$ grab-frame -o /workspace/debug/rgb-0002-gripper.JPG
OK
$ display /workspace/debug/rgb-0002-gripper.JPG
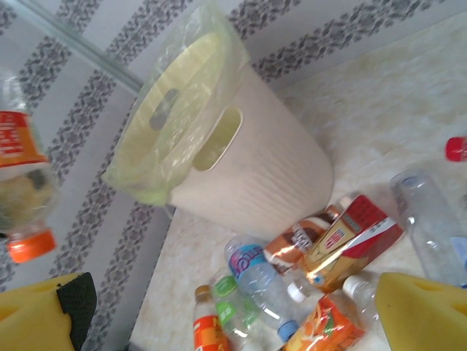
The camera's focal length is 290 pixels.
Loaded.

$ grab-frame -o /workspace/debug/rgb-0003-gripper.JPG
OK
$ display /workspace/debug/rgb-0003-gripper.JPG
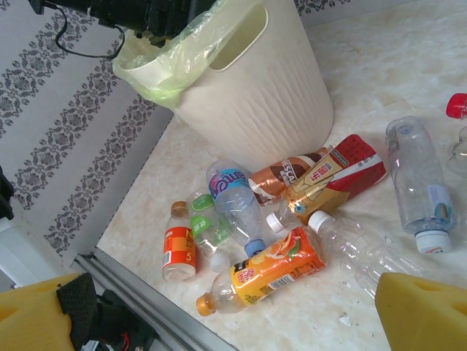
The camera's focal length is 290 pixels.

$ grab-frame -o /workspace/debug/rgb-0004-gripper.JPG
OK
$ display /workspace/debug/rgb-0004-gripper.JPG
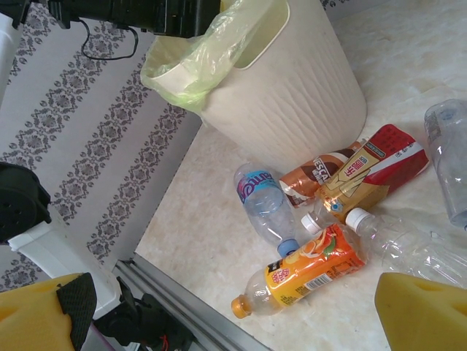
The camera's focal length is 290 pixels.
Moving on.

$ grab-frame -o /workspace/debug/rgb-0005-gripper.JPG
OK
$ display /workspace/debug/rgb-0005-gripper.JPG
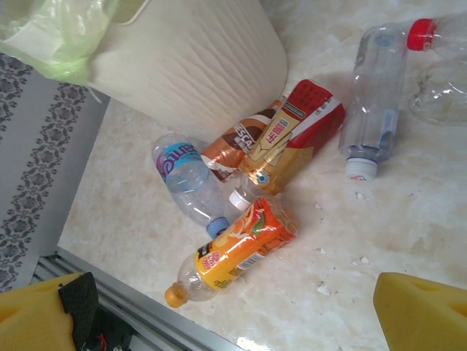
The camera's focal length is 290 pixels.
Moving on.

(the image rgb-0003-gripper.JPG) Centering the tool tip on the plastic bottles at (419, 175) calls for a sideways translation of 22.9 centimeters to the right.
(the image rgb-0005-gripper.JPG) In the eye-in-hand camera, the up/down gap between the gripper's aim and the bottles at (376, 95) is 1.8 centimeters up.
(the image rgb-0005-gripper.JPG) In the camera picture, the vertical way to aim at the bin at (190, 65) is up.
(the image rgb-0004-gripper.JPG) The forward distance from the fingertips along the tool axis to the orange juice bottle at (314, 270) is 20.6 centimeters.
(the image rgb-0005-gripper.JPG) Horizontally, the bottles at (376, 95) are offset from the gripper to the right.
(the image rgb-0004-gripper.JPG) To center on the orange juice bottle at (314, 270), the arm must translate right.
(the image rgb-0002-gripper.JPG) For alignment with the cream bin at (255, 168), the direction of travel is right.
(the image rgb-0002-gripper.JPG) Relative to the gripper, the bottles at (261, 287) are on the right.
